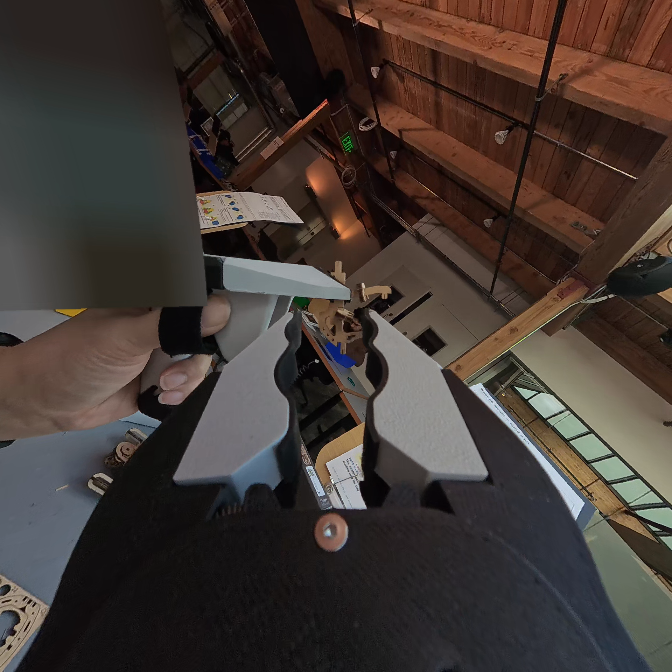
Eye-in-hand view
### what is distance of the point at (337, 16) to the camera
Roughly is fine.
13 feet

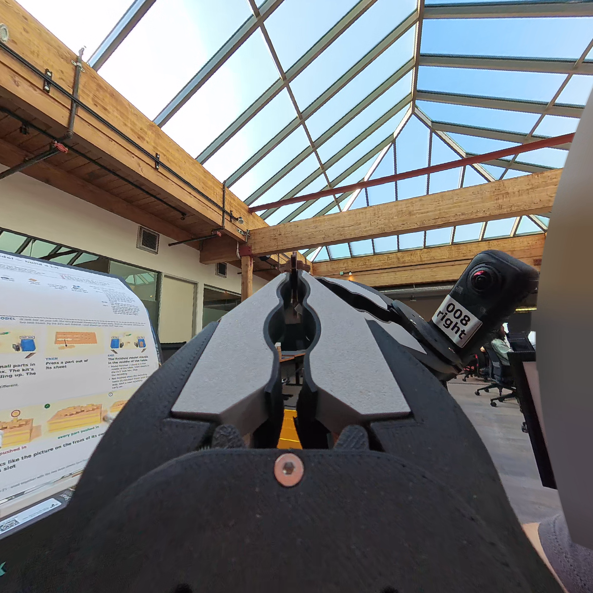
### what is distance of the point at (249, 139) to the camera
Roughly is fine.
15 feet

